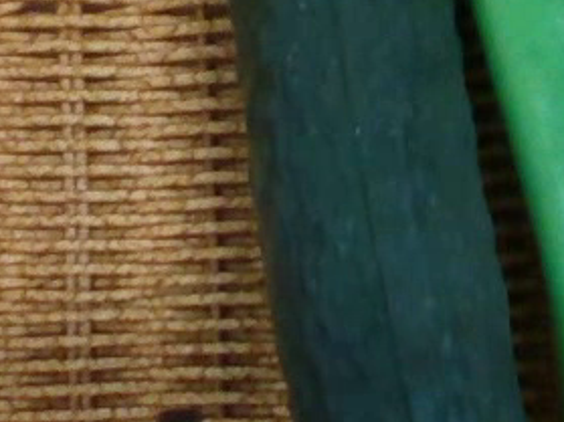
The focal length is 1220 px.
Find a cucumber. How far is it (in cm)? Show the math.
Pixel: (385, 287)
Opposite edges: (266, 263), (489, 226)
Size in the image = √((489 - 266)² + (263 - 226)²) = 226 px
Real size ≈ 3.5 cm
Distance = focal length × real size / size in the image = 1220 × 3.5 / 226 = 18.9 cm
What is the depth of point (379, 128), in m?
0.190
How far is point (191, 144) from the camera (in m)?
0.243
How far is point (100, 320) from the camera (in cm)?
24.2
